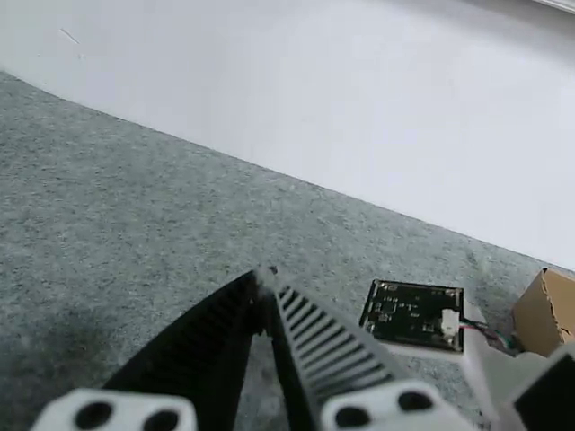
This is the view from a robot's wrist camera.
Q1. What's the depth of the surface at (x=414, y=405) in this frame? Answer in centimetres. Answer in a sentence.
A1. The depth is 7.5 centimetres.

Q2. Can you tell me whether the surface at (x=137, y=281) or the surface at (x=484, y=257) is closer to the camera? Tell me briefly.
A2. Going with the surface at (x=137, y=281).

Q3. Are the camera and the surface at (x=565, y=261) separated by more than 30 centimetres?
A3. yes

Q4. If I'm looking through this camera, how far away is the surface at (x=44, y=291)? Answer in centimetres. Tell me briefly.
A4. Estimated at 27.0 centimetres.

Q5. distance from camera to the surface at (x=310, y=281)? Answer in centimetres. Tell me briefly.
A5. 34.4 centimetres from the camera.

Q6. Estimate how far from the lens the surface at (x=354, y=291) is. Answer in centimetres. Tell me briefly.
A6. Maybe 35.0 centimetres.

